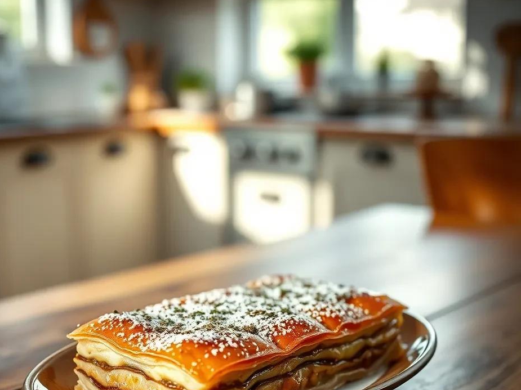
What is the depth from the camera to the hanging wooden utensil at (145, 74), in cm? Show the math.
Edge pixels: (138, 42), (147, 112)
Real size across the line of sight ≈ 36.8 cm
Size in the image = √((147 − 138)² + (112 − 42)²) = 71 px
Focal length ≈ 830 px
Depth = focal length × real size ÷ size in the image = 830 × 36.8 ÷ 71 = 430.2 cm
